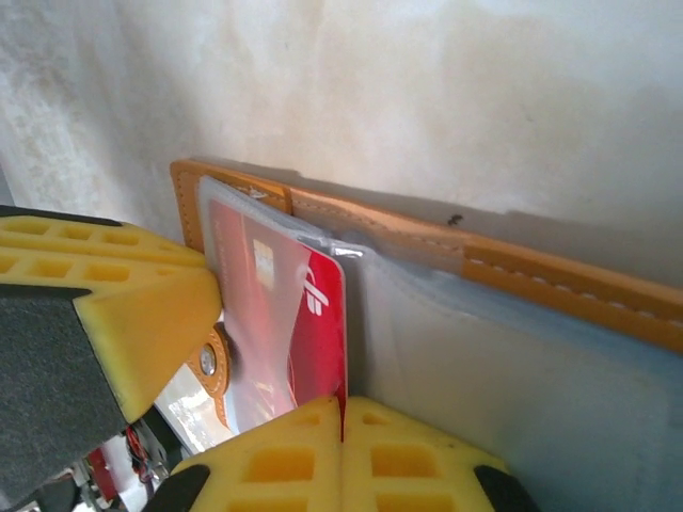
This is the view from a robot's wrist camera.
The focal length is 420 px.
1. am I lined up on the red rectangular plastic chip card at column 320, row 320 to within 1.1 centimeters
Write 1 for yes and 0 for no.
0
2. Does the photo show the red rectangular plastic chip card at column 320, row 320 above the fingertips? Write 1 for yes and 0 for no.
1
